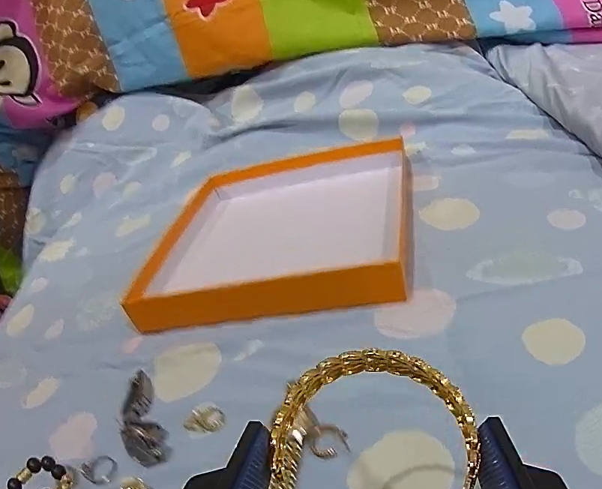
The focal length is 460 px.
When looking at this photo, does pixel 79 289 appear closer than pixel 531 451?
No

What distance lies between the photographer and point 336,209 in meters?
0.40

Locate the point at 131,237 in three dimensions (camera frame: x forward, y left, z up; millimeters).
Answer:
(503, 192, 13)

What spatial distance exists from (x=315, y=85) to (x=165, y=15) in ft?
0.85

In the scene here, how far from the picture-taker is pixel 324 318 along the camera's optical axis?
0.29 m

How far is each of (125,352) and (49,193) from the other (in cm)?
52.5

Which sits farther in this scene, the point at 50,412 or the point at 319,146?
the point at 319,146

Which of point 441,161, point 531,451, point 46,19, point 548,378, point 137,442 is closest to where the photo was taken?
point 531,451

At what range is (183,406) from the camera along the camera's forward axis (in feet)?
0.87

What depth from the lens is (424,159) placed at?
43.6cm

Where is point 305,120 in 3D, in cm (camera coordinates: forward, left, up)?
(55.6, -0.2, 15.2)

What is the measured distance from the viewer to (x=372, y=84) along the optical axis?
57.7 centimetres

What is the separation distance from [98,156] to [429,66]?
524mm

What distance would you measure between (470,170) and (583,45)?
415 millimetres

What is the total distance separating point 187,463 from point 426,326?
15.5cm

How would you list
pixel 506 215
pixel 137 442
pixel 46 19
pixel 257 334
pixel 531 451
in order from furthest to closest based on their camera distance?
pixel 46 19 → pixel 506 215 → pixel 257 334 → pixel 137 442 → pixel 531 451

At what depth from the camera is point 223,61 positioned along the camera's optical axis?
2.139 feet

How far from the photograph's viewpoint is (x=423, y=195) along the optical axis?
1.254 ft

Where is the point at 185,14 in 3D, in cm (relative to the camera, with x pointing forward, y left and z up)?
(61.7, 17.9, 34.2)

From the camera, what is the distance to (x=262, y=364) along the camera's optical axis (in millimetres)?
271

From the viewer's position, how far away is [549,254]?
27.3cm

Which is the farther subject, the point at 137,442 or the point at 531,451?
the point at 137,442

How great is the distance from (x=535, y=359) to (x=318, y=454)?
0.394 ft
